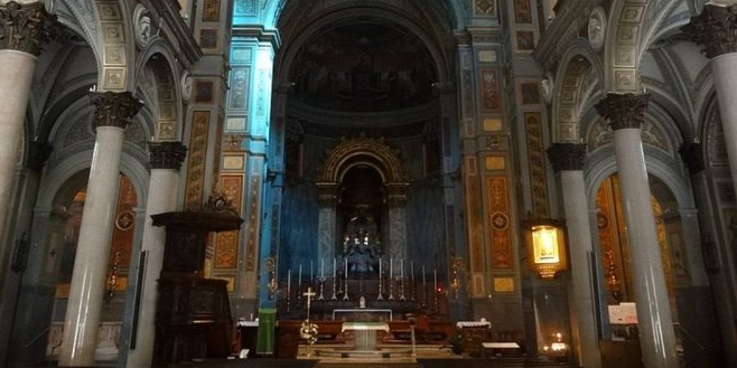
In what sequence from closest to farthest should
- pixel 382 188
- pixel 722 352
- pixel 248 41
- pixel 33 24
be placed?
1. pixel 33 24
2. pixel 722 352
3. pixel 248 41
4. pixel 382 188

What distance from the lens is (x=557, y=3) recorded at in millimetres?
11146

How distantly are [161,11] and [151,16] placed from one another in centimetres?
41

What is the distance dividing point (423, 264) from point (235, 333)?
1308 centimetres

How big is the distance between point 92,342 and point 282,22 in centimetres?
1567

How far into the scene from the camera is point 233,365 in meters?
7.18

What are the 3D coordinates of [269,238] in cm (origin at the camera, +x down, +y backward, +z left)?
(201, -1891, 363)

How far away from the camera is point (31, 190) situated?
14084 mm

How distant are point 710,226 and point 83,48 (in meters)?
17.0

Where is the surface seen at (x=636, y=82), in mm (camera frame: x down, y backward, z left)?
(-1696, -8569, -4466)

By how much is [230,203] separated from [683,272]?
12431mm

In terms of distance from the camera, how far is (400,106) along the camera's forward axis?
25.9 m

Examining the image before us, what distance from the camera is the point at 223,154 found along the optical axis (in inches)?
586

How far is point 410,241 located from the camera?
24.1 meters

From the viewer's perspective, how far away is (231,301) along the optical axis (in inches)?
523

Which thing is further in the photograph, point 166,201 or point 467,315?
point 467,315

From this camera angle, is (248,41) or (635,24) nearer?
(635,24)

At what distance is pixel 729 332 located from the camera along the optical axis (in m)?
12.8

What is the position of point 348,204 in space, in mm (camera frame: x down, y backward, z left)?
(999, -25522, 969)

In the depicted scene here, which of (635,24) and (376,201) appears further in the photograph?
(376,201)

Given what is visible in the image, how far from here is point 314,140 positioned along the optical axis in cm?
2547

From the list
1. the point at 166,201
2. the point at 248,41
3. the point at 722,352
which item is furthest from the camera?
the point at 248,41

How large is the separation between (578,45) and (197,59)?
8.02 meters
